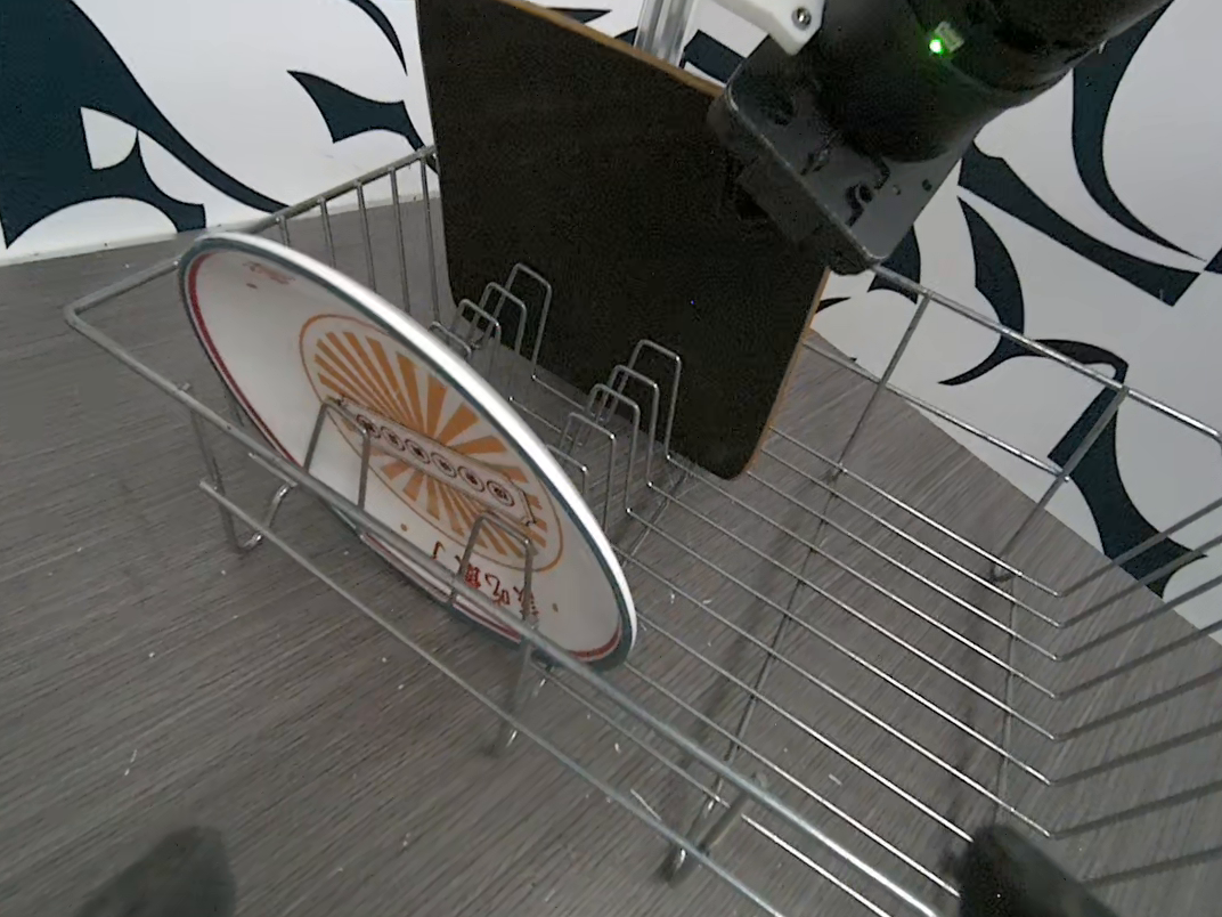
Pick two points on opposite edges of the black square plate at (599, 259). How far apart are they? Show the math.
Physical span ≈ 20.1 cm
Edge pixels: (428, 104), (801, 336)
Span in pixels = sqrt((801 - 428)^2 + (336 - 104)^2) = 439 px
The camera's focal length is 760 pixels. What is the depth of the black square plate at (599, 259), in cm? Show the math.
Depth = focal length * physical span / span in pixels = 760 * 20.1 / 439 = 34.8 cm
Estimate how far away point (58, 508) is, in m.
0.347
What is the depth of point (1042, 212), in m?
0.544
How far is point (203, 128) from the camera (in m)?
0.516
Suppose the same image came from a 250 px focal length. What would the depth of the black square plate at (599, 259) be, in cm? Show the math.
Depth = focal length * physical span / span in pixels = 250 * 20.1 / 439 = 11.4 cm
